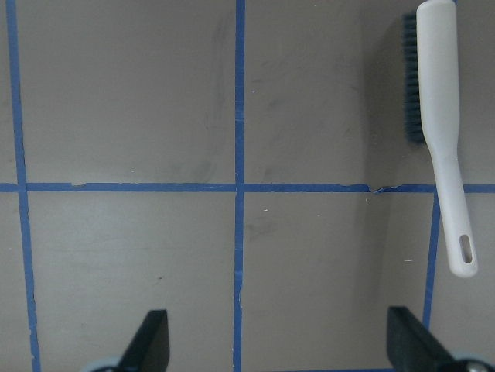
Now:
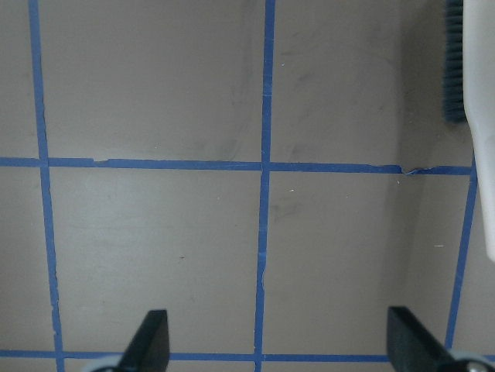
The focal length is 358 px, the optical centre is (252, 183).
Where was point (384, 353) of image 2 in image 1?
[360, 367]
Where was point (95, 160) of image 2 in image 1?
[73, 185]
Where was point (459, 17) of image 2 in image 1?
[415, 47]
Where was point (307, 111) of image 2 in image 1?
[278, 135]
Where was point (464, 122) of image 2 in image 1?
[424, 143]
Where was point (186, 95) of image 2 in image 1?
[161, 121]
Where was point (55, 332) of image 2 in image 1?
[33, 357]
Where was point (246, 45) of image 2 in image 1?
[218, 73]
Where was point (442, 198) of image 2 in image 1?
[408, 214]
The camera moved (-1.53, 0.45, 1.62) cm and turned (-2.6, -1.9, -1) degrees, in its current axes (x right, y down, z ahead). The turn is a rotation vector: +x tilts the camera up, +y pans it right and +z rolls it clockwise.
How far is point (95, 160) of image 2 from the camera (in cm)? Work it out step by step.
Match in image 1: (73, 185)
Lens distortion: small
Corrected for the turn = (73, 185) rotated by (2.6, 1.9, 1) degrees = (88, 166)
Disparity in x = 88 - 95 = -7 px, too small to triangulate
Depth by eye ≈ 39.5 cm
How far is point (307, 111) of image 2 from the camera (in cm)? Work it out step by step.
Match in image 1: (278, 135)
Lens distortion: small
Corrected for the turn = (278, 135) rotated by (2.6, 1.9, 1) degrees = (291, 119)
Disparity in x = 291 - 307 = -16 px
Pixels from centre = 291 - 252 = 39 px
Depth = (focal length × move right - pixels from centre × move ahead) / disparity = (358 × (-1.53) - 39 × 1.62) / (-16) = (-547.74 - 63.18) / (-16) = -610.92 / (-16) = 38.2 cm
